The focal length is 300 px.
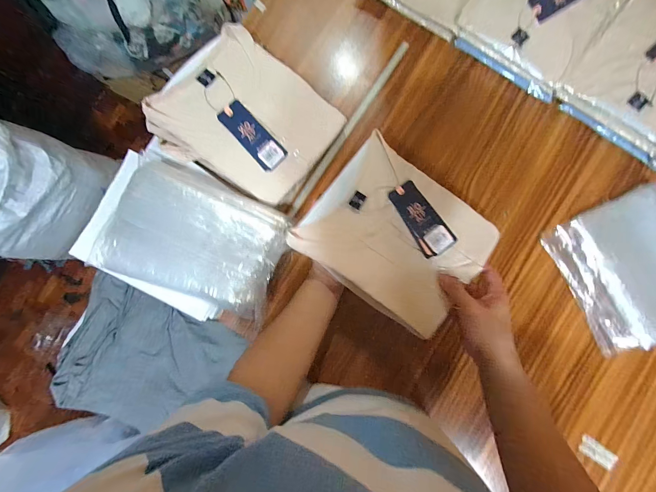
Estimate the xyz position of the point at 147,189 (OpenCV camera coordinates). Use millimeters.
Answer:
(-276, -87, 455)

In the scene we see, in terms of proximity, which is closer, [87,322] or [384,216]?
[384,216]

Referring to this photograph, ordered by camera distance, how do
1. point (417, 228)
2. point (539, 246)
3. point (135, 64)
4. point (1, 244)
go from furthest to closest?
1. point (135, 64)
2. point (1, 244)
3. point (539, 246)
4. point (417, 228)

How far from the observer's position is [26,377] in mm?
1252

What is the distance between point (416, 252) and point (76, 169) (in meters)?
1.202

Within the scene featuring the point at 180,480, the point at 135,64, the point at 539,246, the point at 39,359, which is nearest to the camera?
the point at 180,480

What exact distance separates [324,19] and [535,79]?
0.400m

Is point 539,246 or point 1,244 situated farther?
point 1,244

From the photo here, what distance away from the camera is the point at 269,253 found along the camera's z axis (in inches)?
17.50

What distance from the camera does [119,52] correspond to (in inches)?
40.48

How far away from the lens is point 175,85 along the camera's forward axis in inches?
18.55

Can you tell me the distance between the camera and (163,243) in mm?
453

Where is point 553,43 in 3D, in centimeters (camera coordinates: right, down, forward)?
(37.4, -33.6, 49.4)

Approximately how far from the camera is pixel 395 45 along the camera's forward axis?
0.564 metres

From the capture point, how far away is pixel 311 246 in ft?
1.458

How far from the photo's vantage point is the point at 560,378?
1.680 ft

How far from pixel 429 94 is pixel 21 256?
1.386m

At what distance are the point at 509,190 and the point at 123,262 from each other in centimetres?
66.5

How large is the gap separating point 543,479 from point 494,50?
62.9 cm

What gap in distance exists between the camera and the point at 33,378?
1.267m

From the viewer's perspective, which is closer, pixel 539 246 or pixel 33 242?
pixel 539 246

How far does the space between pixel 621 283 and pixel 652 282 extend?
4.7cm

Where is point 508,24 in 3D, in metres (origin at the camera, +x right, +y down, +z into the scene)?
(0.302, -0.371, 0.498)
